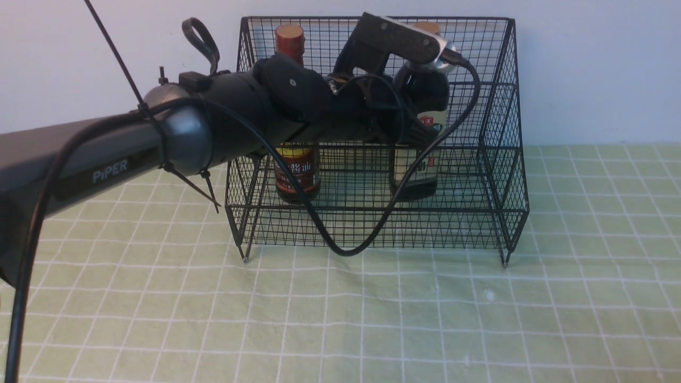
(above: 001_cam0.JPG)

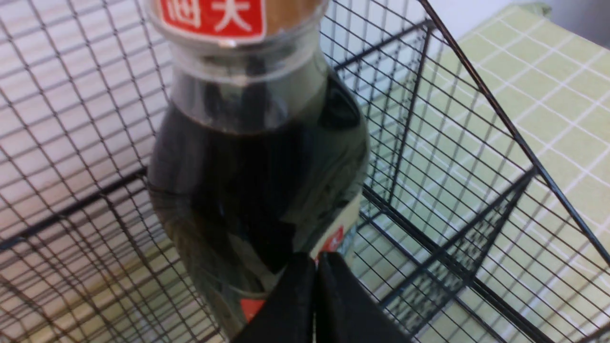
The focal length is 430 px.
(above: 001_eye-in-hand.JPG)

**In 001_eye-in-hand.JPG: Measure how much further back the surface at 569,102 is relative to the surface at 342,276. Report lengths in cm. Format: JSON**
{"result_cm": 36.6}

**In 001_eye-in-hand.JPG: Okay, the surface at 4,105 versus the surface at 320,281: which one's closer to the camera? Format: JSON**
{"result": "surface at 320,281"}

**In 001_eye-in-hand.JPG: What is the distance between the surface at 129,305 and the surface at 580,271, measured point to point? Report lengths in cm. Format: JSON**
{"result_cm": 34.4}

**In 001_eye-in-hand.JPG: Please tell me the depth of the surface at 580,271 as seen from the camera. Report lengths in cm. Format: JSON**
{"result_cm": 33.9}

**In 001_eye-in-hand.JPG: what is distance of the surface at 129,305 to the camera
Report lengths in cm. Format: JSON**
{"result_cm": 31.4}

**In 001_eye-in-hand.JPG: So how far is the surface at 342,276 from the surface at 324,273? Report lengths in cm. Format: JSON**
{"result_cm": 0.4}

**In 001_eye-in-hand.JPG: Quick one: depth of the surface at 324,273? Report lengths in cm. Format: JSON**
{"result_cm": 10.1}

